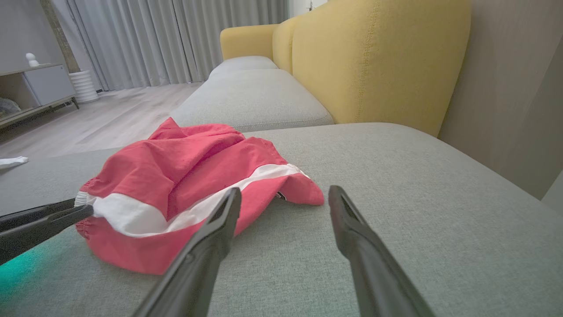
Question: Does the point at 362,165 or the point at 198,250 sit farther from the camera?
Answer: the point at 362,165

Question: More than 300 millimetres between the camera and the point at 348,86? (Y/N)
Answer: Y

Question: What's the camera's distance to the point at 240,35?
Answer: 2448 millimetres

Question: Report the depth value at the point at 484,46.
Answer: 534 millimetres

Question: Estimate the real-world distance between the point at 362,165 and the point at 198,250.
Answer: 293 millimetres

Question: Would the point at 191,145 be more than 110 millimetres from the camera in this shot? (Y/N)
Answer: Y

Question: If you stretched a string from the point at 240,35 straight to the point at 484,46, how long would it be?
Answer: 2500 millimetres

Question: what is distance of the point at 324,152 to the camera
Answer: 362 millimetres

